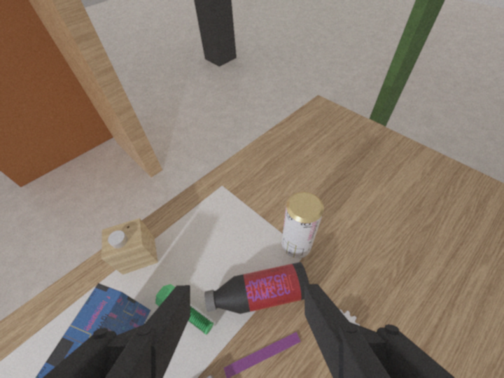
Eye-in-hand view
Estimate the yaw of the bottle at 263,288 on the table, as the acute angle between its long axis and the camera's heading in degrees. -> 82
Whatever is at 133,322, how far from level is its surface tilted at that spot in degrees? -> 90
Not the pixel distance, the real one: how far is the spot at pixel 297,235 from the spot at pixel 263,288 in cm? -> 9.2
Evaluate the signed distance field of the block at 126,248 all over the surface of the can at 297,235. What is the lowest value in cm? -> 22.5
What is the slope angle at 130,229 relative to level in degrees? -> 2
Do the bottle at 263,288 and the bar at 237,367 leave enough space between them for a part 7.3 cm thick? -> No.
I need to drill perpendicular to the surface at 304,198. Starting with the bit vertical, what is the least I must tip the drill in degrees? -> 0
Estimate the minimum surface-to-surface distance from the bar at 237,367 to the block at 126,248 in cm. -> 20.2
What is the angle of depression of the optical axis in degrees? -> 53
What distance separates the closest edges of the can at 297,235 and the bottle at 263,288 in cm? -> 1.7
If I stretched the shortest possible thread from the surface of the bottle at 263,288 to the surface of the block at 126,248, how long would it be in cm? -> 11.4
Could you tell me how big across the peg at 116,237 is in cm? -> 2.5
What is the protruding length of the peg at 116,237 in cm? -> 1.3
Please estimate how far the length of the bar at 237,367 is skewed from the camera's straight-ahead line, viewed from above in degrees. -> 71
